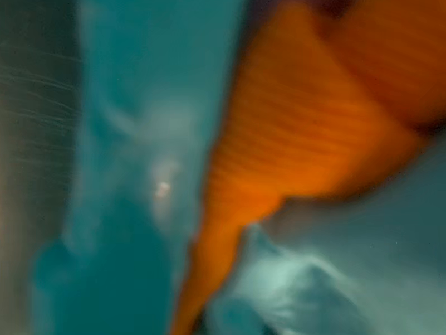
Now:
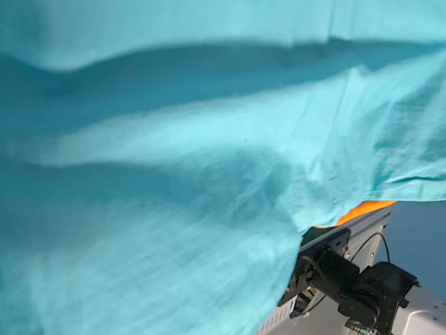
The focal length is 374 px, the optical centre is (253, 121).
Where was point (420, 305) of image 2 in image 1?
out of view
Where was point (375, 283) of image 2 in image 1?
out of view
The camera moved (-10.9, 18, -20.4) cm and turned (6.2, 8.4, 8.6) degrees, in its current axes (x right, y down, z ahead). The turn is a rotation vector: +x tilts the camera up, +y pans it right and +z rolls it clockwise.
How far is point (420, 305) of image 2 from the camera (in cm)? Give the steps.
Same point in image 1: out of view, so can't triangulate
Estimated depth ~ 51.2 cm
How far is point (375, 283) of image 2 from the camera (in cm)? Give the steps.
Same point in image 1: out of view, so can't triangulate
Estimated depth ~ 55.0 cm
